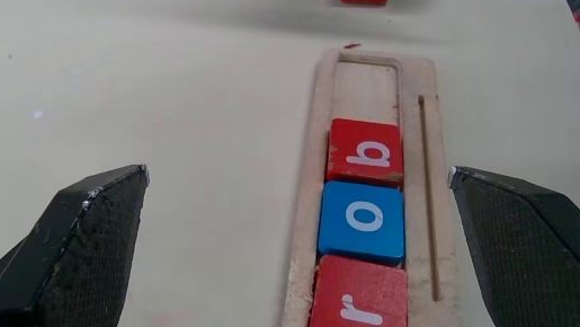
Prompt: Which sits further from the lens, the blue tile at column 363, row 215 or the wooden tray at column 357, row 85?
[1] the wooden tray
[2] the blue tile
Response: [1] the wooden tray

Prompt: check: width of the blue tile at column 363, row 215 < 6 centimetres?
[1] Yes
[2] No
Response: [1] Yes

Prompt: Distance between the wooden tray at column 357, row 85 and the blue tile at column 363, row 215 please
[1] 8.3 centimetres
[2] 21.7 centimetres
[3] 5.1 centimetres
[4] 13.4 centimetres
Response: [1] 8.3 centimetres

